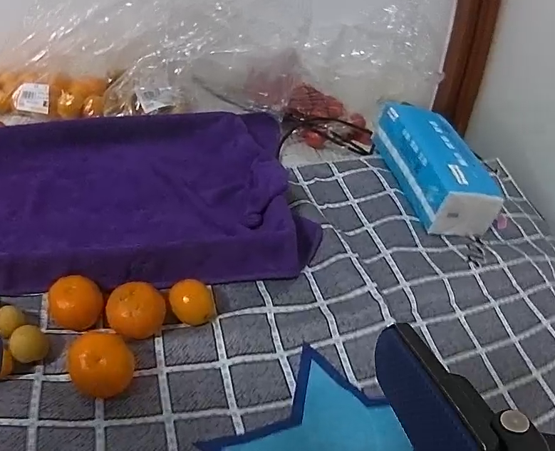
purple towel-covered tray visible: Yes
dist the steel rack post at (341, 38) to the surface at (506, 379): No steel rack post visible
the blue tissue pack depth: 40.5 centimetres
